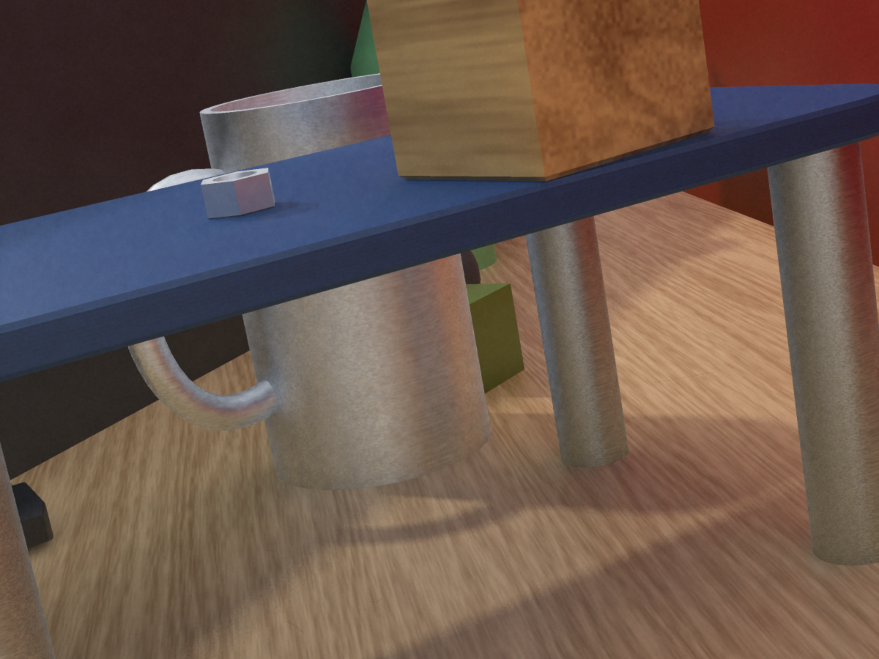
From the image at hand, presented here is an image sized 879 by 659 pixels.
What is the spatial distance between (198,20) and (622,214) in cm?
25.9

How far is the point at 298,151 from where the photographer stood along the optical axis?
382 mm

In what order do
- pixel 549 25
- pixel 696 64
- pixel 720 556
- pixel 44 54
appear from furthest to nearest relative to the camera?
pixel 44 54, pixel 720 556, pixel 696 64, pixel 549 25

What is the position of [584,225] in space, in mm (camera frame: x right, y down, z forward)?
(38, -27, 376)

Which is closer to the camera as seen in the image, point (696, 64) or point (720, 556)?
point (696, 64)

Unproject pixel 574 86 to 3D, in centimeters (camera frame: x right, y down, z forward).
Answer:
(2.3, -4.2, 25.1)

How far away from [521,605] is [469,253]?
25.6cm

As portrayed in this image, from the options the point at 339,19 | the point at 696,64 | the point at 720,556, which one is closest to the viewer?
the point at 696,64

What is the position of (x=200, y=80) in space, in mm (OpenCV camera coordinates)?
(-93, -97, 567)

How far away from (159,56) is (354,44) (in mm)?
143

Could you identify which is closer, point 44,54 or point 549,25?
point 549,25

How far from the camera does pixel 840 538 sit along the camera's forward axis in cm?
30.5

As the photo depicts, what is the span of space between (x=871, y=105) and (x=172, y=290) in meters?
0.14

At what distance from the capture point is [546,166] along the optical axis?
0.25m

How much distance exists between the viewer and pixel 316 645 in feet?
1.03

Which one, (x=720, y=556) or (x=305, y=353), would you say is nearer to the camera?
(x=720, y=556)

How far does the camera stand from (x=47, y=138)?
0.49 m

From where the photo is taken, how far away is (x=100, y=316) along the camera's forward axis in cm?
21.4

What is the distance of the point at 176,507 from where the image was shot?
416 mm

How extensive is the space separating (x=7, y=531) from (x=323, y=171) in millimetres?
127

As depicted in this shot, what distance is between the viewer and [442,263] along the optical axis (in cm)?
40.5

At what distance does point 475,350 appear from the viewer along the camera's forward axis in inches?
16.69

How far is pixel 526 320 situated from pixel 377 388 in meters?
0.17
